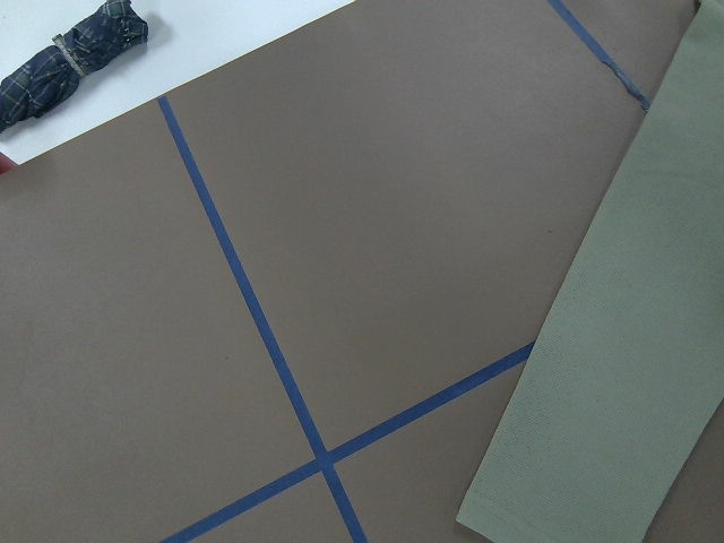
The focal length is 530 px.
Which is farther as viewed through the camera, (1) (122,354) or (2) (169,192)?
(2) (169,192)

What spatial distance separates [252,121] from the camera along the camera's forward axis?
0.52 metres

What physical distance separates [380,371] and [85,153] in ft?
1.21

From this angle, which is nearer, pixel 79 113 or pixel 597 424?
pixel 597 424

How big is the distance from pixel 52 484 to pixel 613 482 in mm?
441

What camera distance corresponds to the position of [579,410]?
1.329 feet

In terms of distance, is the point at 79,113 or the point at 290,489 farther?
the point at 79,113

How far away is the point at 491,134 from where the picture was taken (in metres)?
0.49

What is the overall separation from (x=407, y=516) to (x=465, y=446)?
68 mm

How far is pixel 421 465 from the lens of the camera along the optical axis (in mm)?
405

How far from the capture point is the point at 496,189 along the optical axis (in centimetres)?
47.0

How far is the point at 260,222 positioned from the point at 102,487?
0.26 metres

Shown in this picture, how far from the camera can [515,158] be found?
47.8cm

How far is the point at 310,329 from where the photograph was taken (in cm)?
44.7

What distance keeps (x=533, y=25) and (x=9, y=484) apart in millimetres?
631

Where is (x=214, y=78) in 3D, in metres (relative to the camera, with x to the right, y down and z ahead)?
(-0.152, -0.202, 0.541)

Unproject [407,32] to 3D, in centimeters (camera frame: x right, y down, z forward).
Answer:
(4.6, -24.6, 53.4)

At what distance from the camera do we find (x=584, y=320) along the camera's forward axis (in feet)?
1.40

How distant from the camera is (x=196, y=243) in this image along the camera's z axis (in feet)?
1.59

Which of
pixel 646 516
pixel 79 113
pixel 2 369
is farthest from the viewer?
pixel 79 113

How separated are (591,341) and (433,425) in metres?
0.14

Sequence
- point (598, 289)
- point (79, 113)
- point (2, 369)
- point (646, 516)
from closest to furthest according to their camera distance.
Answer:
point (646, 516)
point (598, 289)
point (2, 369)
point (79, 113)

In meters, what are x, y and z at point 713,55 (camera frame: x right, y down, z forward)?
(0.329, -0.205, 0.490)
